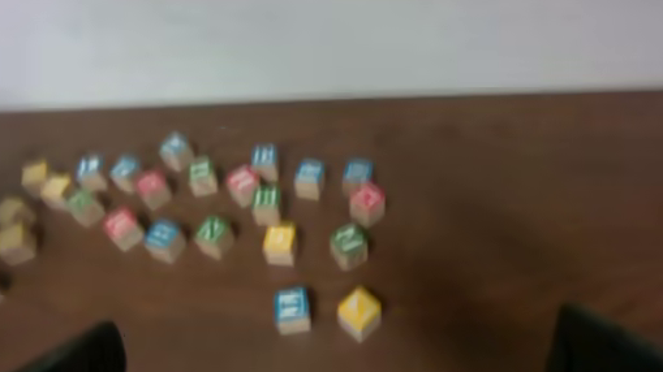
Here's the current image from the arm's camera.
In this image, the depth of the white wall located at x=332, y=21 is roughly 21.9 in.
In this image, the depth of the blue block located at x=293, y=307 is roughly 15.7 in.
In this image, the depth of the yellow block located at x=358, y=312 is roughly 15.4 in.
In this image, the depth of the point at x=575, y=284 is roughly 16.7 in.
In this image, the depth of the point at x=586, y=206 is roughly 19.1 in.
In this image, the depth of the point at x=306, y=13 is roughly 21.7 in.
